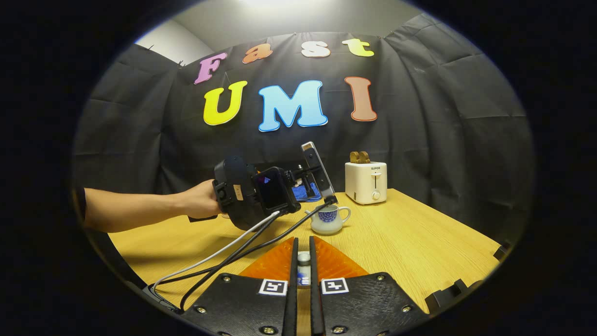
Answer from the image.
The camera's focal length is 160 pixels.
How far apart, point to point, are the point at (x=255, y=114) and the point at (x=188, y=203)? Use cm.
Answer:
~69.1 centimetres
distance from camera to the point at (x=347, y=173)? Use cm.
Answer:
The camera is 64.3 centimetres from the point at (x=347, y=173).
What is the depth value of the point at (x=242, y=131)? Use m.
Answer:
About 0.771 metres.
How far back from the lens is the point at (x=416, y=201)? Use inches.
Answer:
It's roughly 17.6 inches from the lens.
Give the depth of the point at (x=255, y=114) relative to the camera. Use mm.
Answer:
It's roughly 760 millimetres from the lens.
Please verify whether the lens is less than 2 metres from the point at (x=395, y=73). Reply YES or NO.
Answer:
YES
